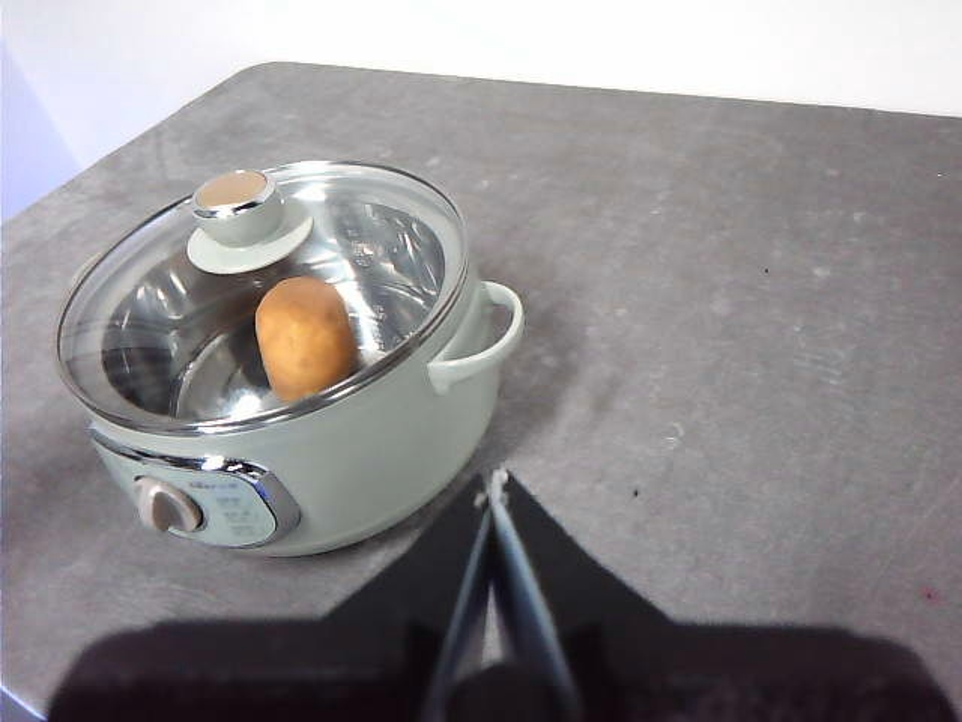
- which one's actually smaller, the knob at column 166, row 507 or the lid?
- The knob
- Keeping the lid where it is, which way must the potato be moved to reach it, right or left?
- Left
- Is the pot at column 221, row 465 too wide to fit between gripper fingers that open to 400 mm? Reply YES or NO.
- NO
- If the potato were slid to the knob, which way would it move in the image, down or up?
- Down
- quick one: in the image, would the knob go down or up to get to the lid?
- Up
- Going from the knob at column 166, row 507 to the pot at column 221, row 465, what are the camera-frame left/right, up/down and forward/back distances?
- 35 mm right, 24 mm up and 16 mm back
